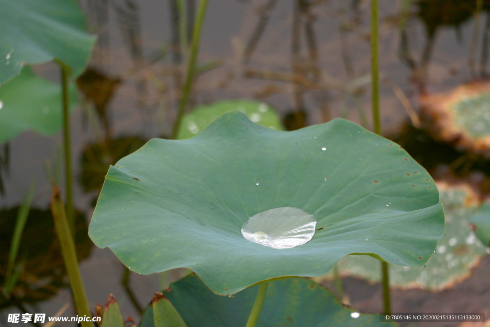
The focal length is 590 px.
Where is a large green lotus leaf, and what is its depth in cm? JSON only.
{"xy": [258, 180], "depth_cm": 60.9}
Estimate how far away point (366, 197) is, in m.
0.58
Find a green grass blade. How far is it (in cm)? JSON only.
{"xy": [18, 235], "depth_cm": 89.8}
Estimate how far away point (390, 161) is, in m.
0.61
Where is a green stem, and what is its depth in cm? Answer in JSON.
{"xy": [67, 146], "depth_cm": 83.8}
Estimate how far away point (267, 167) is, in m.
0.62
